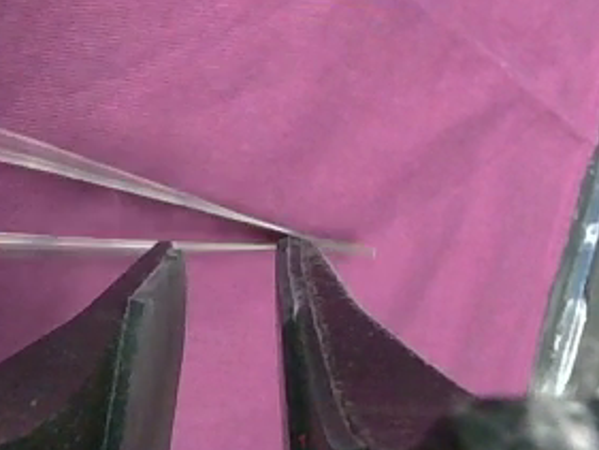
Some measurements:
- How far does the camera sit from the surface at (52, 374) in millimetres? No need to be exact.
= 87
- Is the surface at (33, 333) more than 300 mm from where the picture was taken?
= Nope
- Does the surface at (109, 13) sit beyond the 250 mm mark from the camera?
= Nope
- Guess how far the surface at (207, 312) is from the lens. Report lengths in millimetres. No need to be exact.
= 200
